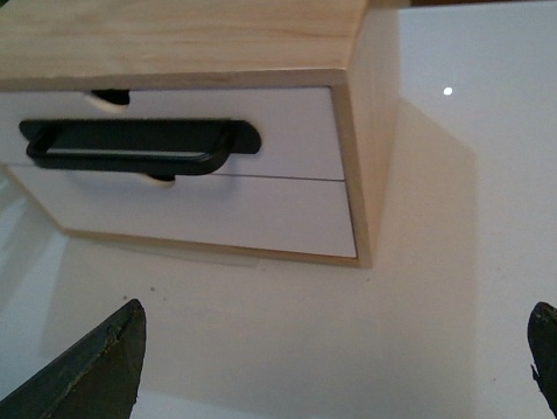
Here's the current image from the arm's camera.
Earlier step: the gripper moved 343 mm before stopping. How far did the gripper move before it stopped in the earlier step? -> 343 mm
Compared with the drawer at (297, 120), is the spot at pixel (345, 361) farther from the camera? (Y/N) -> Y
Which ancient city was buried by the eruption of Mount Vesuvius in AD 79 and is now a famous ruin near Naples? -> The city was Pompeii.
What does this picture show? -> A light wooden unit with white front panels and a black handle sits on a shiny white surface, with dark gripper fingers at the lower edges of the view.
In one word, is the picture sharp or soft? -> Soft
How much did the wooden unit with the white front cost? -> The photo doesn't show what it cost, so I can't tell.
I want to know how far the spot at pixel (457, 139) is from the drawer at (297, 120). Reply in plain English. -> The actual distance between the spot at pixel (457, 139) and the drawer at (297, 120) is close to 288 mm.
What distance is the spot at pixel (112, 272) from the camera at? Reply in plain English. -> Looking through the camera, the spot at pixel (112, 272) is about 489 mm away.
